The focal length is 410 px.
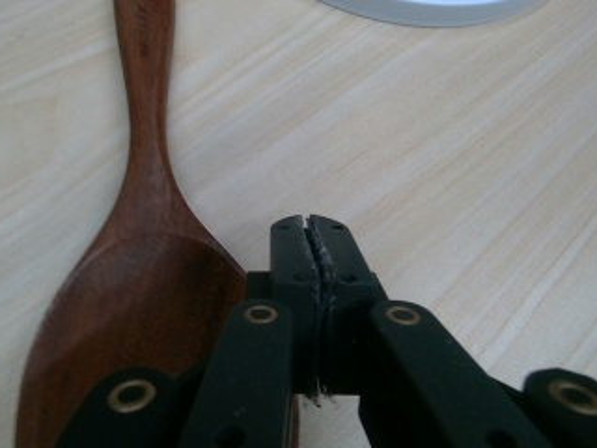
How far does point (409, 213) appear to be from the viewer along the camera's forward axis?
0.511 feet

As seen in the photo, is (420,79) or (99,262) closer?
(99,262)

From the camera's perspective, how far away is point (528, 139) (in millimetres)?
177

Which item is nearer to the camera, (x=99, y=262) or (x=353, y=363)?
(x=353, y=363)

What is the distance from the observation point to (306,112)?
162mm

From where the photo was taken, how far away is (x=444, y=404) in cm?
5.3

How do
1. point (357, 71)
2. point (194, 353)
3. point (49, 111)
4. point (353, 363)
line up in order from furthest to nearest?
point (357, 71) → point (49, 111) → point (194, 353) → point (353, 363)

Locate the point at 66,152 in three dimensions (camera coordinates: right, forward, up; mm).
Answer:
(-83, 139, 26)

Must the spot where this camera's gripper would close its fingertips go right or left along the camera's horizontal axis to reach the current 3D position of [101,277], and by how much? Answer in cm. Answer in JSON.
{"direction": "left", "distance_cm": 5.4}

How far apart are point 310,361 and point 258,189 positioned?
0.08 metres

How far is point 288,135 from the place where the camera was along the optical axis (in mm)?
157

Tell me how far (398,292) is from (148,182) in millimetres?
94

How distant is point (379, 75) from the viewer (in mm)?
175

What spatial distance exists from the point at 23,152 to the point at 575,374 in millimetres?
164

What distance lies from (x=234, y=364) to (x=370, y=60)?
0.15 m

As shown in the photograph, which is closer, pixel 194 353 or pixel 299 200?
pixel 194 353

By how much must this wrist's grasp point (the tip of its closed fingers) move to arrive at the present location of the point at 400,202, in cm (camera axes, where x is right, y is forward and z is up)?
(3.7, 4.3, 1.6)

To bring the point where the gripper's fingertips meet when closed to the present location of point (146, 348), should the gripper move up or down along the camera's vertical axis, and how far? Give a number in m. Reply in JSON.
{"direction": "down", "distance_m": 0.024}

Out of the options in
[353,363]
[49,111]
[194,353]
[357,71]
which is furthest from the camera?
[357,71]

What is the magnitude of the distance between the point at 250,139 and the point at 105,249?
0.07 m

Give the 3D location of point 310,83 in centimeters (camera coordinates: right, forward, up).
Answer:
(0.5, 16.7, 5.8)

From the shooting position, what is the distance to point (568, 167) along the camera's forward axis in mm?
176

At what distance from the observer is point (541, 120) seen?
7.17 inches

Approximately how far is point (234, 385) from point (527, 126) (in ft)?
0.58

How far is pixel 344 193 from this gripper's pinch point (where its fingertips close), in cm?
4.6

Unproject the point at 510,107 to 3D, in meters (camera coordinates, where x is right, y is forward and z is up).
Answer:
(0.091, 0.182, 0.051)

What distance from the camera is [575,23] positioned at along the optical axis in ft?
0.68
